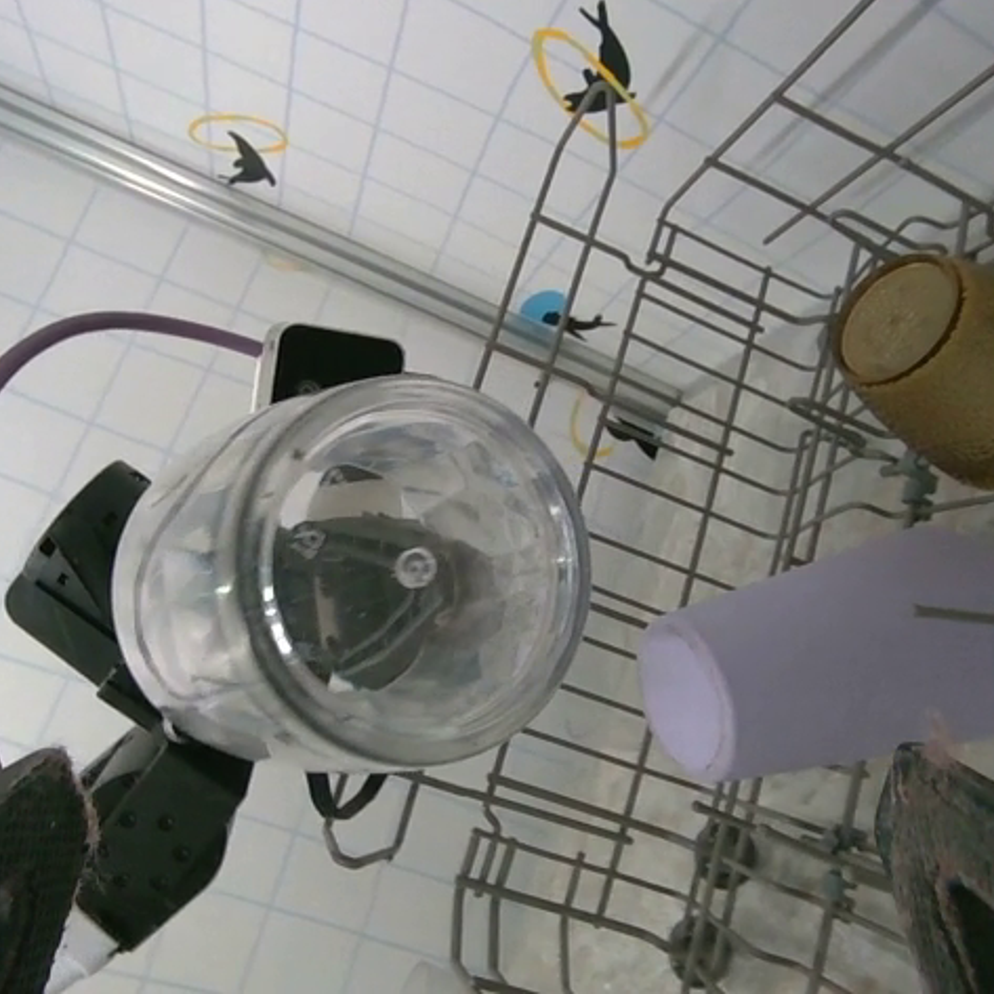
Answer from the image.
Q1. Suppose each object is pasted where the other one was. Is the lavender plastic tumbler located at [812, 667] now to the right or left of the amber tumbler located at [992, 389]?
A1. right

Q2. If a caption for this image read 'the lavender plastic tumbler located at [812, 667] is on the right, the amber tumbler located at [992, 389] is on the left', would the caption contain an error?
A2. yes

